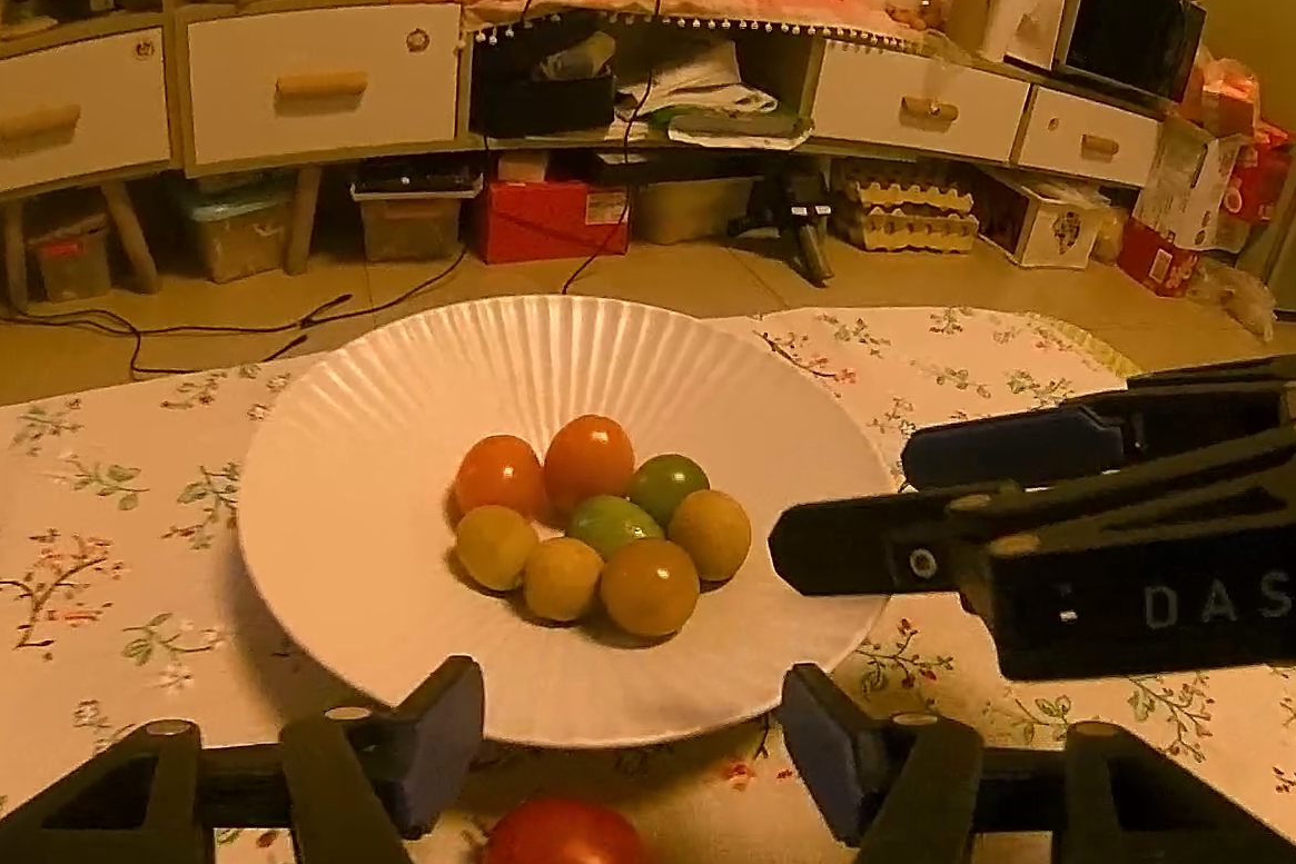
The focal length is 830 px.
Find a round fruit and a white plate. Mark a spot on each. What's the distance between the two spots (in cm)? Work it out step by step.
Round fruit: at (648, 588), depth ≈ 22.8 cm
White plate: at (345, 533), depth ≈ 24.8 cm
Gap in the image plane ≈ 9.5 cm
Depth gap = 24.8 - 22.8 = 2.0 cm
Total distance = sqrt(gap in the image plane^2 + depth gap^2) = sqrt(9.5^2 + 2.0^2) = 9.7 cm
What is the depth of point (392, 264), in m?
1.15
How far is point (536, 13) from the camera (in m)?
0.96
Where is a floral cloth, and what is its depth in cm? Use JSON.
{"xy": [5, 588], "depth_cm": 22.9}
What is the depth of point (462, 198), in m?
1.15
